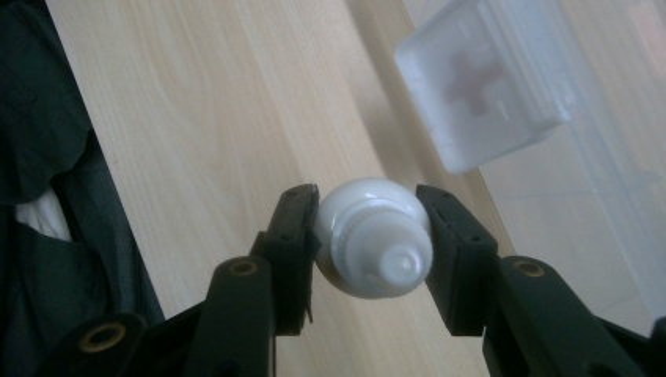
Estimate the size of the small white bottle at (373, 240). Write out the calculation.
Physical span ~ 3.1 cm
Edge pixels: (370, 178), (376, 297)
Span in the image = sqrt((376 - 370)**2 + (297 - 178)**2) = 119 px
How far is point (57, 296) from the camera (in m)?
0.259
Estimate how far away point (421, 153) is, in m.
0.215
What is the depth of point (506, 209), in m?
0.215
